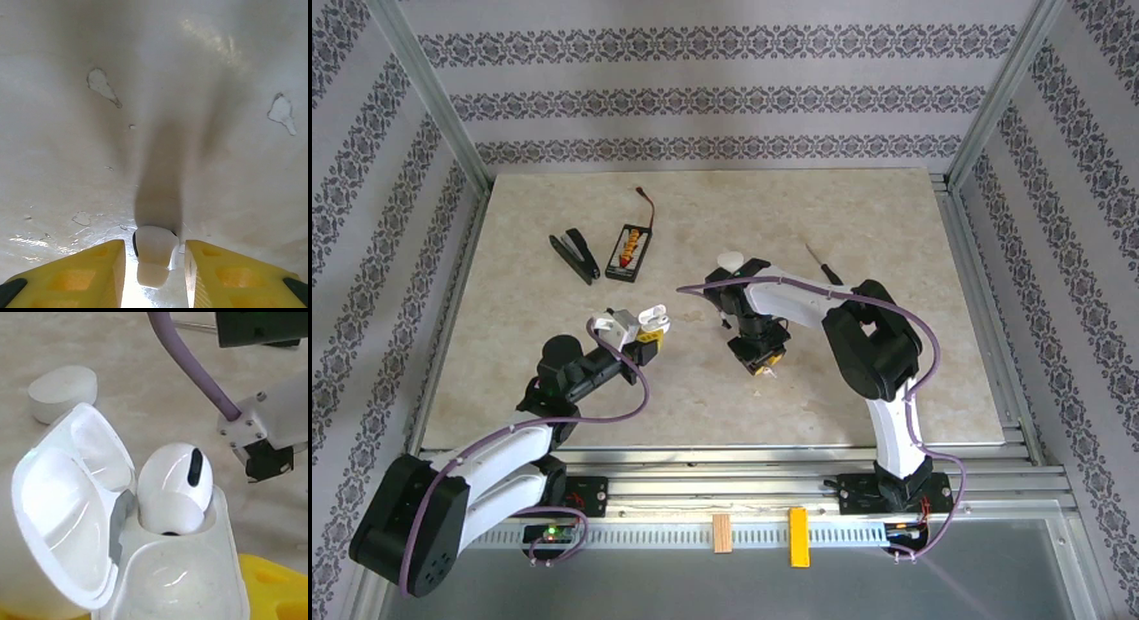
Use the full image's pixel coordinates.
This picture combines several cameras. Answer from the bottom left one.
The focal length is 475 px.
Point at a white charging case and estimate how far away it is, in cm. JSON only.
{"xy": [173, 602], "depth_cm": 6.6}
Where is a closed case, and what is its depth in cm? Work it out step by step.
Pixel: (63, 389)
Edge pixels: (30, 407), (96, 376)
Size in the image = sqrt((96 - 30)^2 + (407 - 376)^2) = 73 px
Actual size: about 5.8 cm
Distance = focal length * actual size / size in the image = 475 * 5.8 / 73 = 37.7 cm
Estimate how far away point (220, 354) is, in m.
0.48
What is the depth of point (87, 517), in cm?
7.2
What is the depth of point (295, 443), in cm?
22.8
